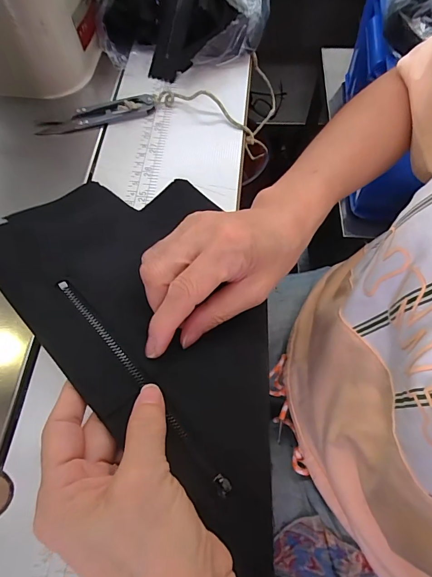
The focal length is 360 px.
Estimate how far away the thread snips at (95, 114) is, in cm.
31.6
